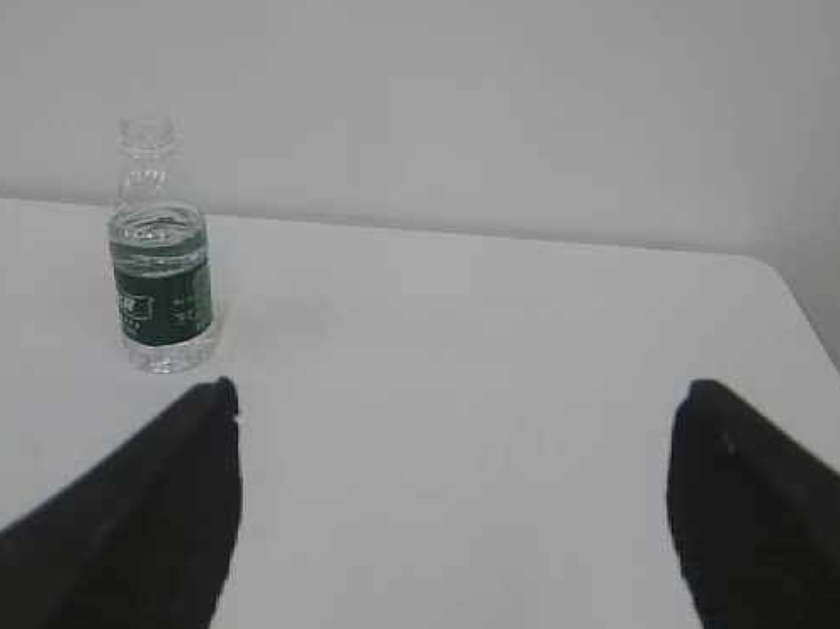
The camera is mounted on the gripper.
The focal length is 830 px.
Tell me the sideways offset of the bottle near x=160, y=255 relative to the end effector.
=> 17.5 cm left, more or less.
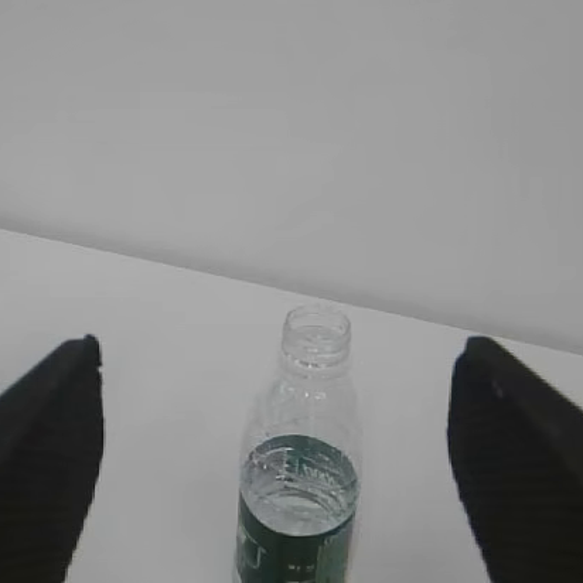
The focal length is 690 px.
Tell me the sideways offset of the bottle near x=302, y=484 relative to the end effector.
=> 1.5 cm right, more or less.
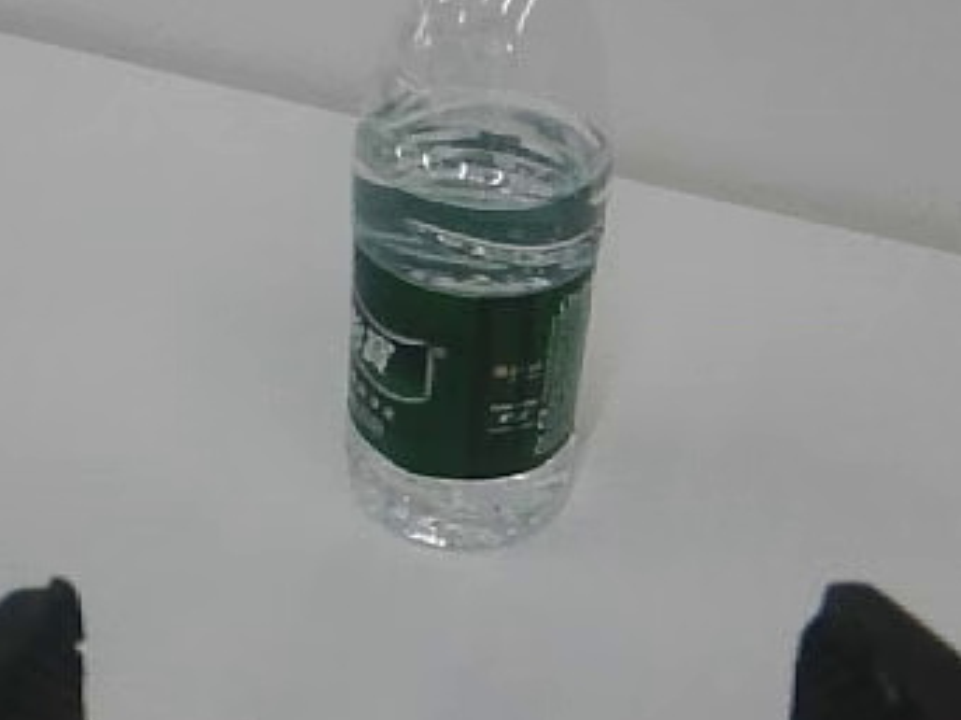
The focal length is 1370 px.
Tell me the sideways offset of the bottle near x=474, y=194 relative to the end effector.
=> 1.3 cm right, more or less.
